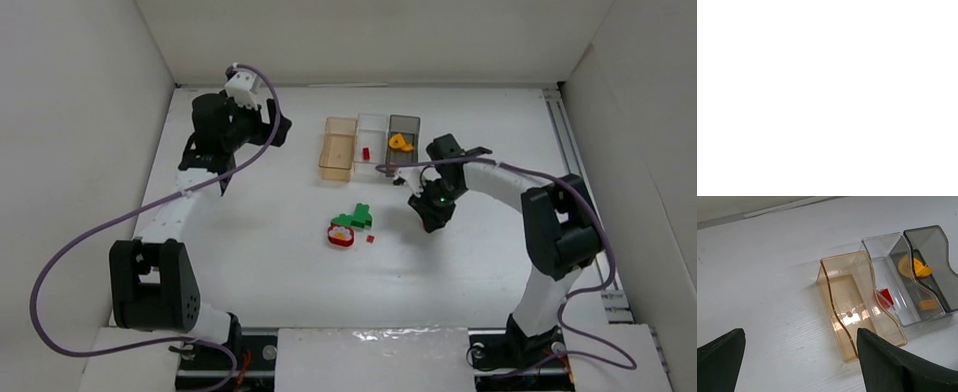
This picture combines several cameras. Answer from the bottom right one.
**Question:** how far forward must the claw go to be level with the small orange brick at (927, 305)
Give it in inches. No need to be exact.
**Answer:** Estimated 7 inches.

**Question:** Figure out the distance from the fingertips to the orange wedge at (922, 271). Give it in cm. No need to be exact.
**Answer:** That's about 36 centimeters.

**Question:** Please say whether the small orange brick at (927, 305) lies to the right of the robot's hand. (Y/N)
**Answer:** Y.

